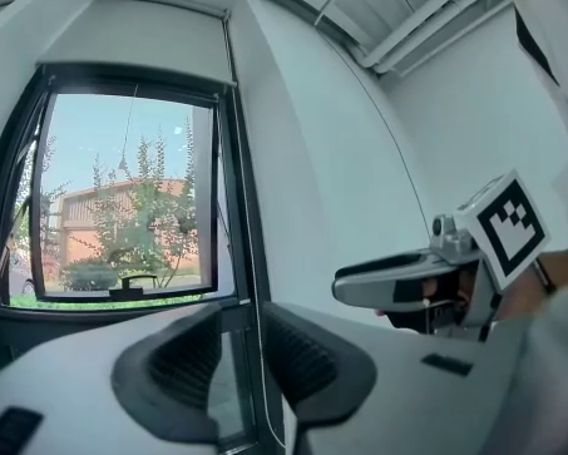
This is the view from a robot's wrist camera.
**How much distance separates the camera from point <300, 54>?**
Depth: 55.7 centimeters.

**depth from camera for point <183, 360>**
About 6.9 centimeters from the camera.

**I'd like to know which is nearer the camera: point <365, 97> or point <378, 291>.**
It's point <378, 291>.

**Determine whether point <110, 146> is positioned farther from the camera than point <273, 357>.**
Yes.

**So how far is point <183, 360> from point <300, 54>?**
approx 86.4 centimeters

